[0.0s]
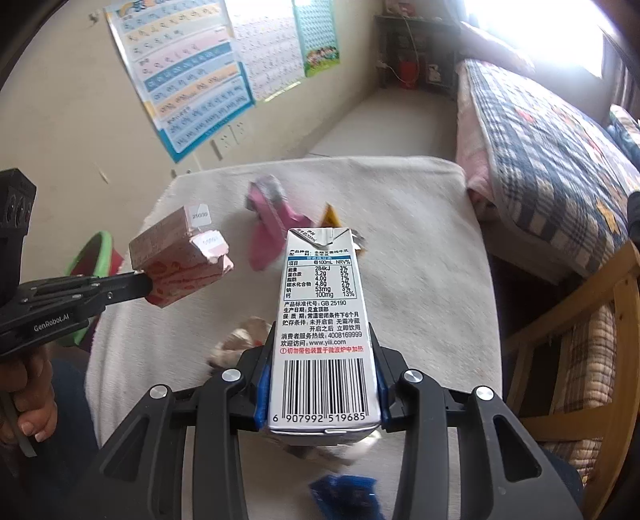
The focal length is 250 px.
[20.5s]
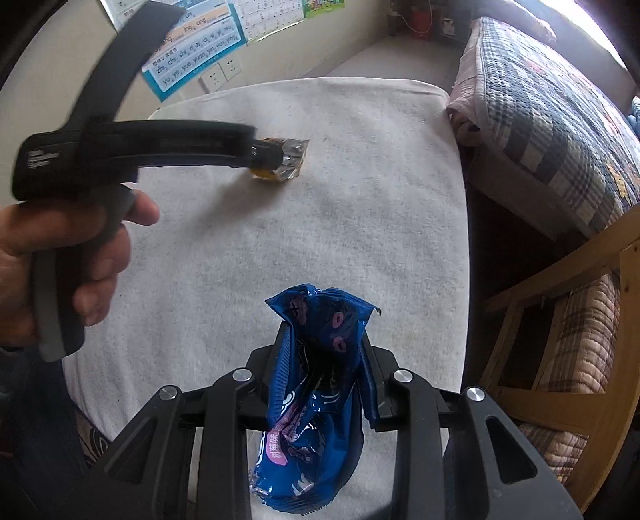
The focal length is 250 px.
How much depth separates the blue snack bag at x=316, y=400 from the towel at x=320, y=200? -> 11.1 cm
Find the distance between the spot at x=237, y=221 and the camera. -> 21.4 cm
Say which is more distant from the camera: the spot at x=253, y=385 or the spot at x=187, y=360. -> the spot at x=187, y=360
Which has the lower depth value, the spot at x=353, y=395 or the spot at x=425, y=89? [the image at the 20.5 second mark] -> the spot at x=353, y=395
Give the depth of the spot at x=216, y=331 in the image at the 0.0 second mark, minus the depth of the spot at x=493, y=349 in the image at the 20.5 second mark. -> -12.5 cm
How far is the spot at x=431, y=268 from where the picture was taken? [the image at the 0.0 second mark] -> 24.8 cm
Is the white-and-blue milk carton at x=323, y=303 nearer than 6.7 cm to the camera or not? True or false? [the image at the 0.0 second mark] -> false
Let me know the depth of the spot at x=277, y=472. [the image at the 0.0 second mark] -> 16.1 cm
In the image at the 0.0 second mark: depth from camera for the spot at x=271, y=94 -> 80.1 cm
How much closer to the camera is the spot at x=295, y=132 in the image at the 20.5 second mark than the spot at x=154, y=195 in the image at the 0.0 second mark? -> 32.2 cm
